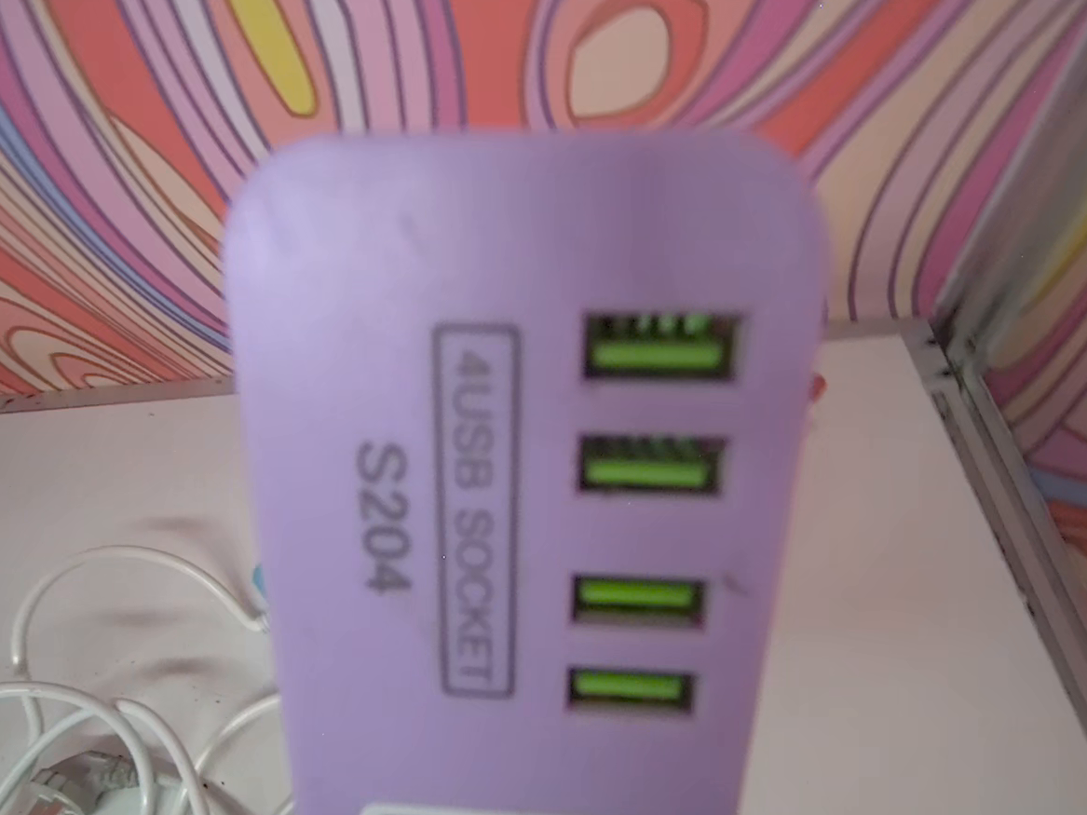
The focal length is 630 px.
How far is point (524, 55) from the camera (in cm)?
37.2
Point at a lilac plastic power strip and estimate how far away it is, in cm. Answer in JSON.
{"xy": [527, 522], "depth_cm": 5.5}
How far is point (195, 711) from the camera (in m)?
0.380
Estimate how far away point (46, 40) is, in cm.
37.5
